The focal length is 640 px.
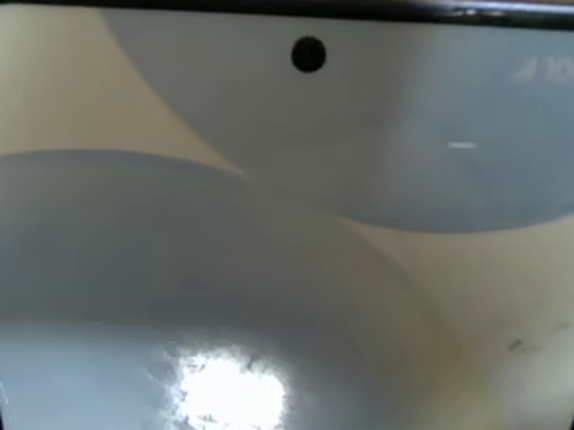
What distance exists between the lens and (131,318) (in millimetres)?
74

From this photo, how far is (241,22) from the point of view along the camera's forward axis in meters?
0.063

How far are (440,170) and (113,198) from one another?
0.113ft

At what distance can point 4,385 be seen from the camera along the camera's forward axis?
0.078 meters

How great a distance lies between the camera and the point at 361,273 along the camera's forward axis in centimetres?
7.1

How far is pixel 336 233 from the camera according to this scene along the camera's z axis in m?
0.070

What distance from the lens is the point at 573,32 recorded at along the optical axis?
0.206 feet

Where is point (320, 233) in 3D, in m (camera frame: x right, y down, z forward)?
(0.004, 0.002, 0.070)

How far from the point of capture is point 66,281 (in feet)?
0.237

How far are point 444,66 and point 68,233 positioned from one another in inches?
1.69

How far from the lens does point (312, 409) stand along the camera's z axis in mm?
78

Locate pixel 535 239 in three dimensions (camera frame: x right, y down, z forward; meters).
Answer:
(0.027, 0.003, 0.070)

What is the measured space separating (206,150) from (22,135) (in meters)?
0.019

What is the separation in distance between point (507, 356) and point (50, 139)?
0.057 metres

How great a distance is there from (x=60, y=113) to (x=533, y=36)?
0.047 metres

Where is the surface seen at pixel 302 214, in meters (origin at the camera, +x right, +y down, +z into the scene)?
(0.002, 0.000, 0.069)

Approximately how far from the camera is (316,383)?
7.7cm

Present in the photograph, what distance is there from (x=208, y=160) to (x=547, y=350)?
45 millimetres
